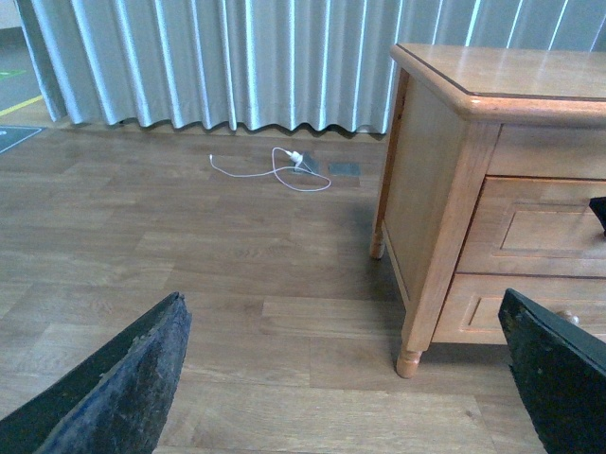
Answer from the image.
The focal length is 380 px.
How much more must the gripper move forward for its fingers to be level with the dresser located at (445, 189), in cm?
35.4
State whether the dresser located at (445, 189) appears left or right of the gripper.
right
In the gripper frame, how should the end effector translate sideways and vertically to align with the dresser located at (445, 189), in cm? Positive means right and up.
16.8, -12.2
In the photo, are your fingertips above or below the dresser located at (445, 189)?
below
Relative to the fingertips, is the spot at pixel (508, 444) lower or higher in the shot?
lower
